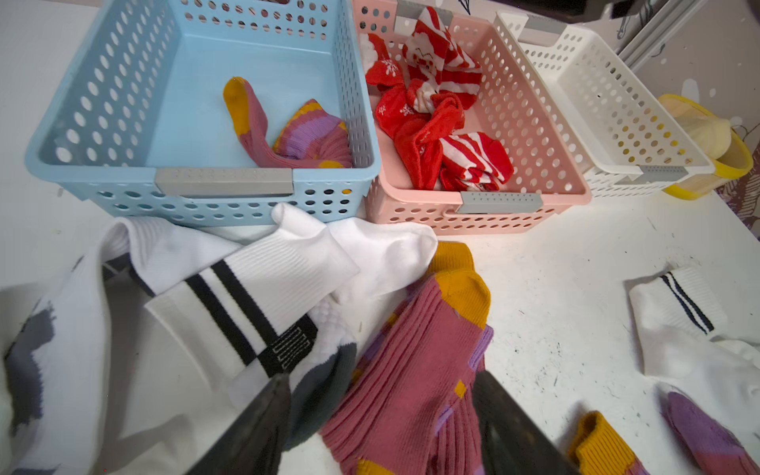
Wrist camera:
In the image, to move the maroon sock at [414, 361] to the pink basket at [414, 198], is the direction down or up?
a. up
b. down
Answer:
a
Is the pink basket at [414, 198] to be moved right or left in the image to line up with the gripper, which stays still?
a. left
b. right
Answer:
a
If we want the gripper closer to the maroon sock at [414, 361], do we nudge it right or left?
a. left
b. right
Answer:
b
